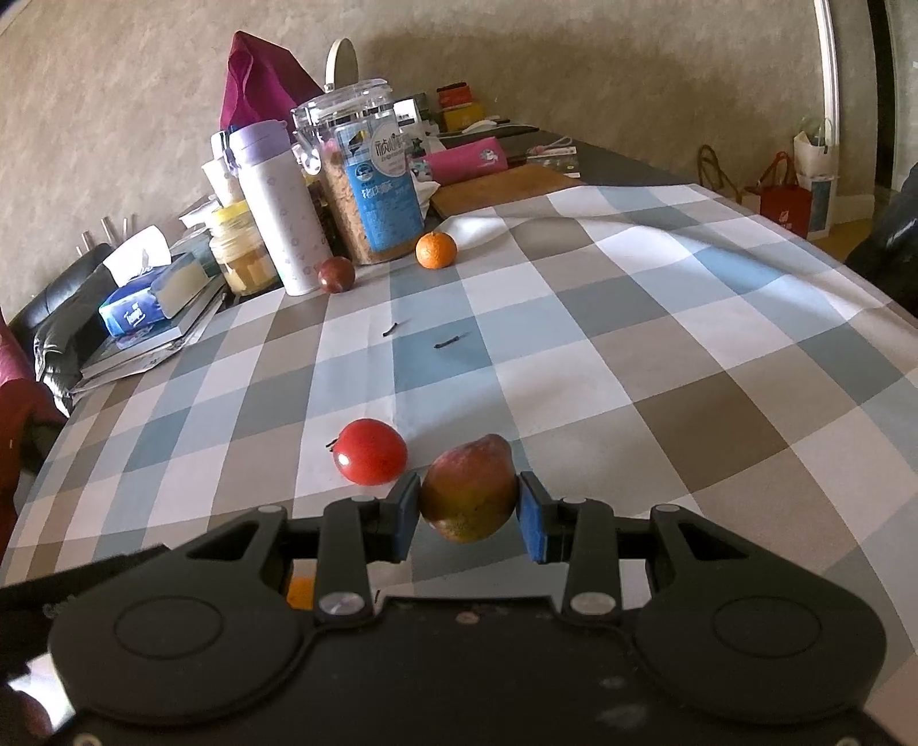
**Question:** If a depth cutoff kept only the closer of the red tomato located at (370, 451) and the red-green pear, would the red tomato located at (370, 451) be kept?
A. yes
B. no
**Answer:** B. no

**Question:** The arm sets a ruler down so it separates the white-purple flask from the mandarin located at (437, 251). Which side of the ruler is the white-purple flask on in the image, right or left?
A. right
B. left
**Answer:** B. left

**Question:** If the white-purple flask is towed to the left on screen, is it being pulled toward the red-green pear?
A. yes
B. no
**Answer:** B. no

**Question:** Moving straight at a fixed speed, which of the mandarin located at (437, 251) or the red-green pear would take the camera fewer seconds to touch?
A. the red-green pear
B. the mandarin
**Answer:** A. the red-green pear

